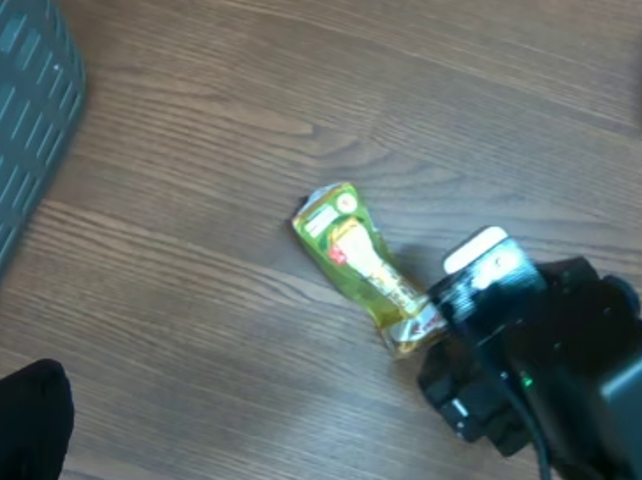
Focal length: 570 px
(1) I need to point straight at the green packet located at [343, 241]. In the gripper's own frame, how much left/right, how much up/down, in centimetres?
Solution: Left: 1.1 cm / down: 13.6 cm.
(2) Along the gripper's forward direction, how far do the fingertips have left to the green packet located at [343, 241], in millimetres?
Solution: 275 mm.
